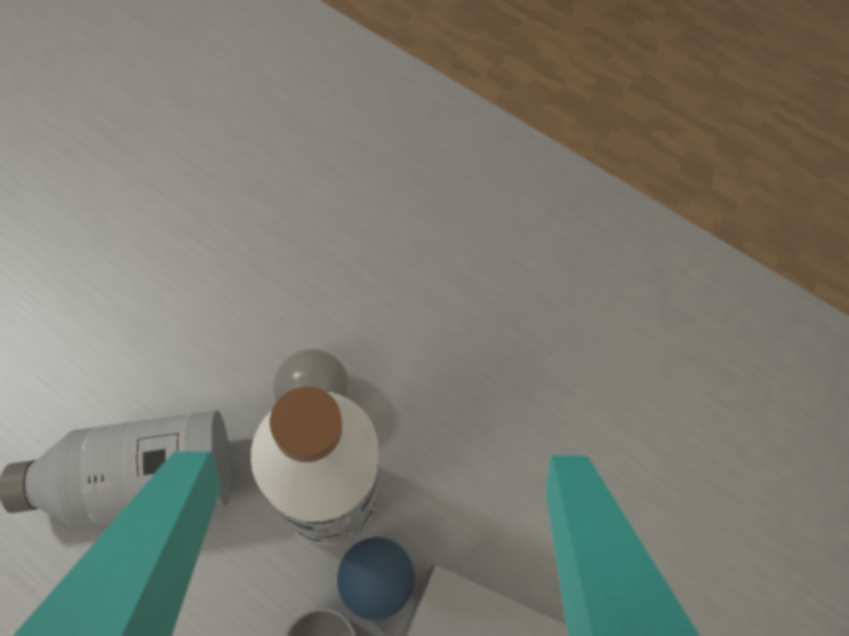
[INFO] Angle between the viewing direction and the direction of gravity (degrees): 26
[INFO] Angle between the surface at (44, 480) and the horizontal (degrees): 36
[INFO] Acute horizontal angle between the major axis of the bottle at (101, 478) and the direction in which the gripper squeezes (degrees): 11
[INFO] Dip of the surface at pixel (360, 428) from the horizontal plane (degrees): 63
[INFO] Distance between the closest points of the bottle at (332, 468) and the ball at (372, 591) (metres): 0.007
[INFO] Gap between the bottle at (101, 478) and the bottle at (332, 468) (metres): 0.032
